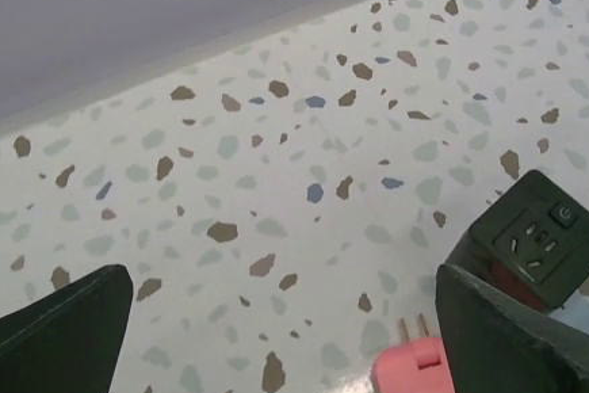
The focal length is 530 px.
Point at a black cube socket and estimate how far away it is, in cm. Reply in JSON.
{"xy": [538, 243], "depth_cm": 27.3}
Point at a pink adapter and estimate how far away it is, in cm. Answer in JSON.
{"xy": [412, 371], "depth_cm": 31.0}
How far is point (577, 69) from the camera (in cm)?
43.7
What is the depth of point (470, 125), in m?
0.411
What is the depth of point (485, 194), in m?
0.383
